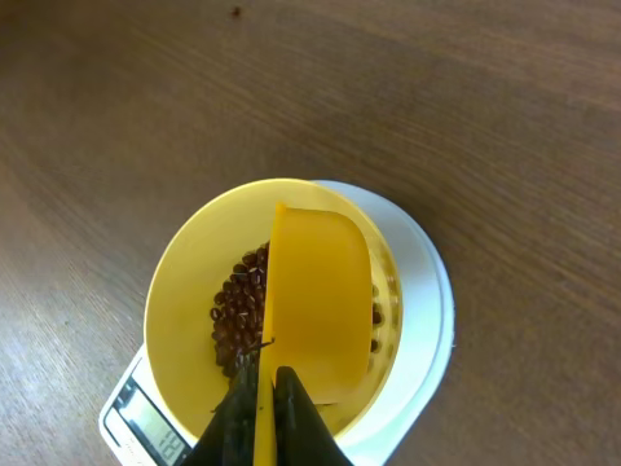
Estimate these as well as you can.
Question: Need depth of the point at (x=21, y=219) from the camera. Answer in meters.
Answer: The depth of the point at (x=21, y=219) is 0.376 m.

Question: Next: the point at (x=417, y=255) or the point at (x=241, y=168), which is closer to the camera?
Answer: In the depth comparison of the point at (x=417, y=255) and the point at (x=241, y=168), the closer one is the point at (x=417, y=255).

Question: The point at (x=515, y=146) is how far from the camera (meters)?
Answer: The distance between the lens and the point at (x=515, y=146) is 0.255 m.

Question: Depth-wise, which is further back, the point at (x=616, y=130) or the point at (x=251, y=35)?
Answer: Of the two, the point at (x=616, y=130) and the point at (x=251, y=35), the farther is the point at (x=251, y=35).

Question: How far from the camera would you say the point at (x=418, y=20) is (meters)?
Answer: Along the camera's viewing axis, the point at (x=418, y=20) is 0.306 m out.

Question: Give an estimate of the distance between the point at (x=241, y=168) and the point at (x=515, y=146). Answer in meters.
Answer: Going straight from the point at (x=241, y=168) to the point at (x=515, y=146) covers 0.180 m.

